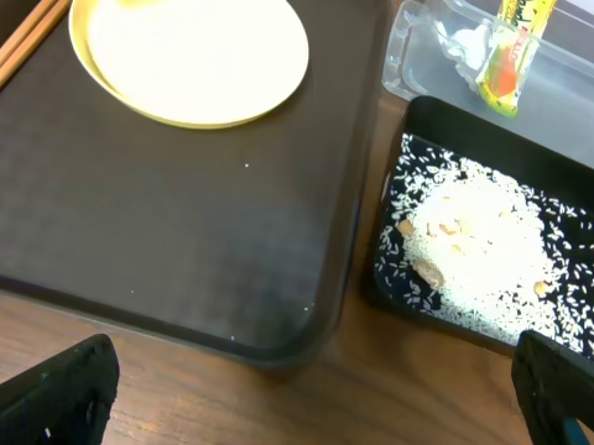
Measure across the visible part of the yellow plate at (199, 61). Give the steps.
True size ~ 17.8 cm
Edges: (83, 64), (306, 64)
Size in pixels = 306 - 83 = 223 px
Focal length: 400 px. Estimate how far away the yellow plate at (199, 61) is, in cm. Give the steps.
Depth = focal length * true size / size in pixels = 400 * 17.8 / 223 = 31.9 cm
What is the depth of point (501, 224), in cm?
35.1
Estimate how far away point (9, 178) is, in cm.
25.9
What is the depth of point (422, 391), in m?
0.278
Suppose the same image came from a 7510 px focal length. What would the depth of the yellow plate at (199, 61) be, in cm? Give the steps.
Depth = focal length * true size / size in pixels = 7510 * 17.8 / 223 = 599.5 cm
